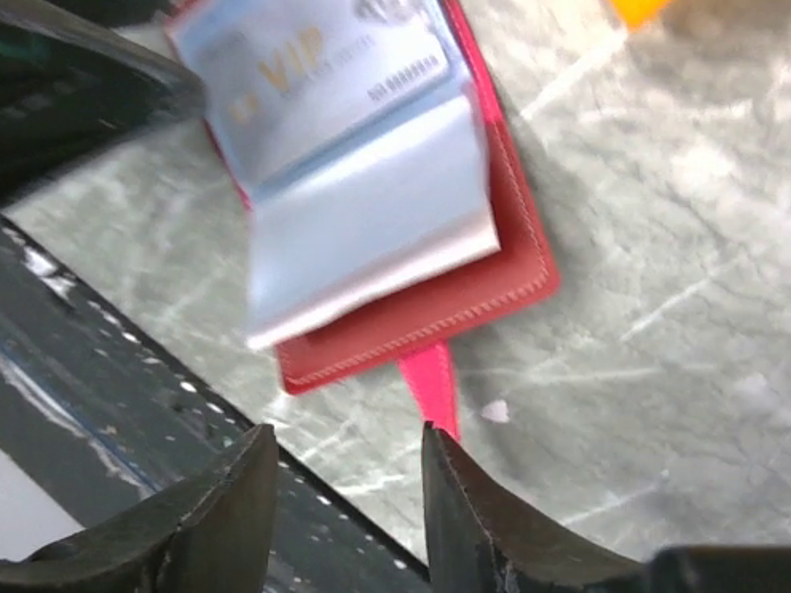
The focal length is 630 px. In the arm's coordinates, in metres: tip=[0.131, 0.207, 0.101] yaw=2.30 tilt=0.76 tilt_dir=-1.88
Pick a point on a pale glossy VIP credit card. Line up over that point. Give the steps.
Pale glossy VIP credit card: at (311, 61)
Where the gripper would land: (445, 373)
Gap right in the image ~ -0.053 m
Gap up in the image ~ 0.101 m
Image right, in the arm's axes = (cos(yaw), sin(yaw)) = (cos(2.30), sin(2.30)) = (-0.666, 0.746)
Image up, in the arm's axes = (-sin(yaw), cos(yaw)) = (-0.746, -0.666)
Move = gap right * image right + gap up * image up = -0.053 * (-0.666, 0.746) + 0.101 * (-0.746, -0.666) = (-0.040, -0.107) m
New position = tip + move = (0.131, 0.207) + (-0.040, -0.107) = (0.091, 0.100) m
Distance to move = sqrt((-0.040)**2 + (-0.107)**2) = 0.114 m
Lined up before moving (within 0.02 m)? 0.114 >= 0.02, so no
